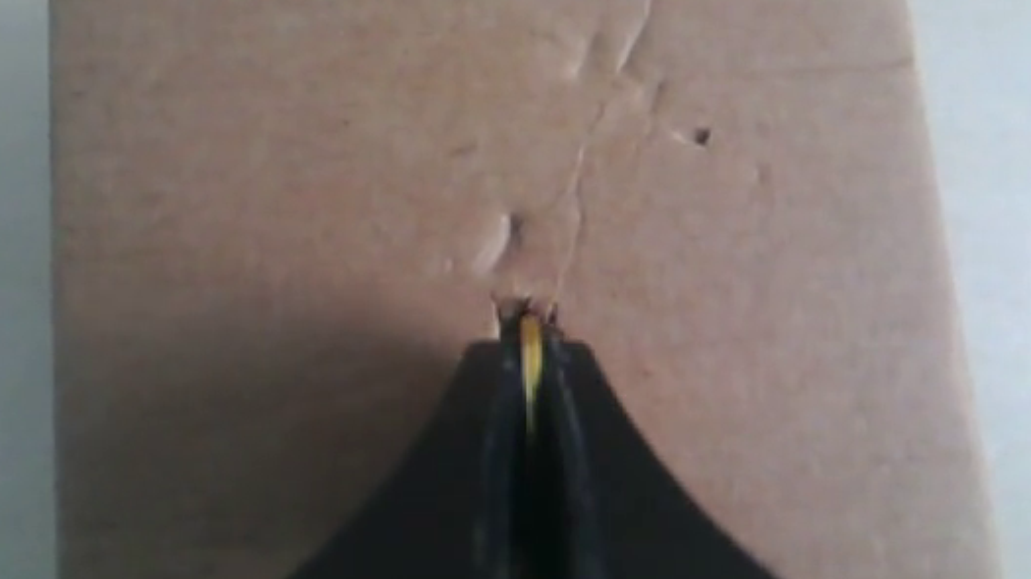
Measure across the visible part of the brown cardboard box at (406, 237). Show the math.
True size ~ 13.5 cm
Opposite edges: (56, 241), (940, 231)
Apparent size = sqrt((940 - 56)**2 + (241 - 231)**2) = 884 px
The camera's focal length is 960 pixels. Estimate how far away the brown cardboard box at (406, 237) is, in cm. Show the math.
Distance = focal length * true size / apparent size = 960 * 13.5 / 884 = 14.7 cm
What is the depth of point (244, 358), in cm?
14.1
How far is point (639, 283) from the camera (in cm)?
15.0
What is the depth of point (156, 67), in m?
0.15
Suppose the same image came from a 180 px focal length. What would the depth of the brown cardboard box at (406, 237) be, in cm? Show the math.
Distance = focal length * true size / apparent size = 180 * 13.5 / 884 = 2.7 cm
